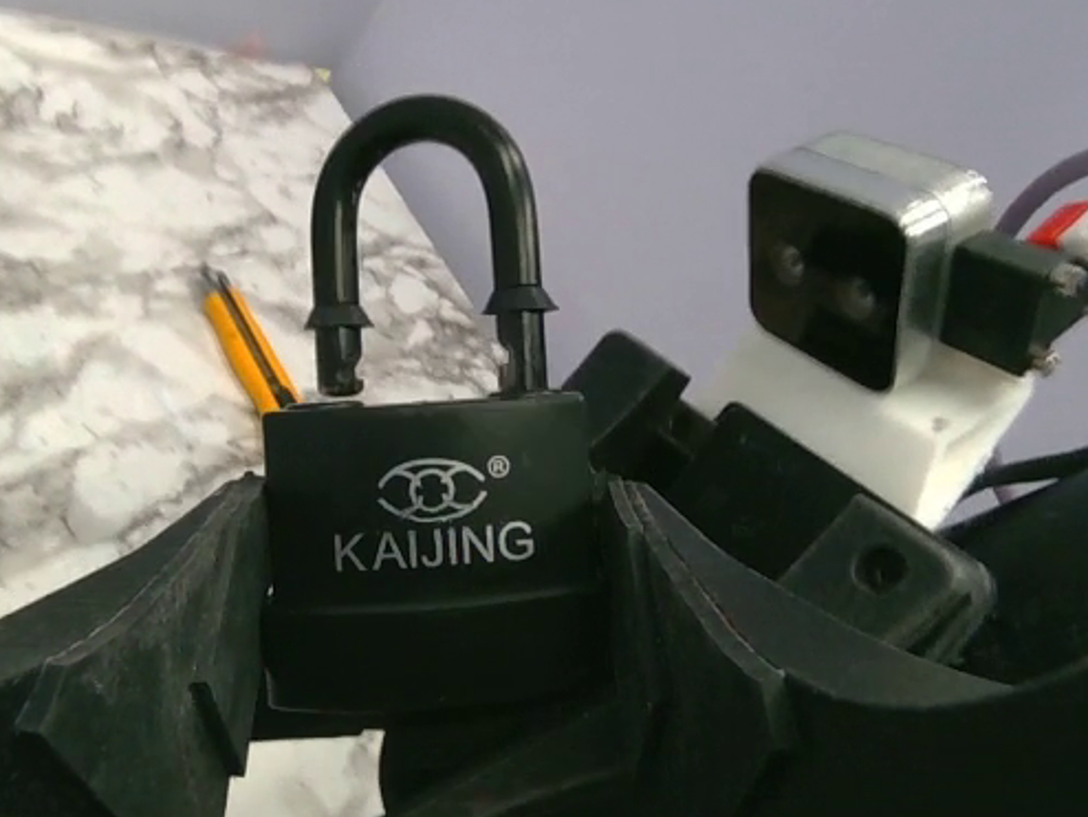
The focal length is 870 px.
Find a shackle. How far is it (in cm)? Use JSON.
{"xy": [417, 120], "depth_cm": 14.9}
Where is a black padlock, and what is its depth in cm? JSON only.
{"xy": [437, 571], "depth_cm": 13.2}
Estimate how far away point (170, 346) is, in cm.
53.7
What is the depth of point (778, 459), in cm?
17.0
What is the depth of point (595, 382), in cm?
19.0
